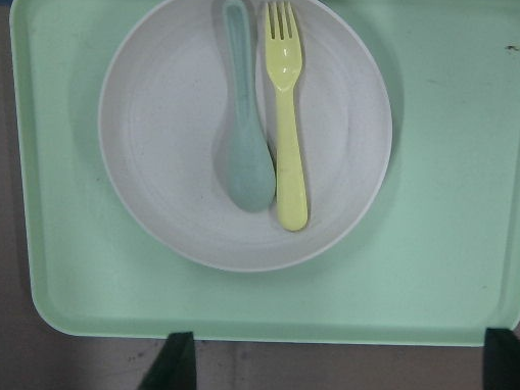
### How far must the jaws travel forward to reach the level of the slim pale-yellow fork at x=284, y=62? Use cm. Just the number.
17.6

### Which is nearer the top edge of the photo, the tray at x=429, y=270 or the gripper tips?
the tray at x=429, y=270

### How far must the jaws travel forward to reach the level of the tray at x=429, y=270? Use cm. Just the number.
20.5

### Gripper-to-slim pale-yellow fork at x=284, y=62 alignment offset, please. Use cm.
2.5 left; 11.5 up

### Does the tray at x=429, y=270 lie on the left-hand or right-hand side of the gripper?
right

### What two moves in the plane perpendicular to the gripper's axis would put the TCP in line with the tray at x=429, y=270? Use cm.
8.6 right; 4.0 down

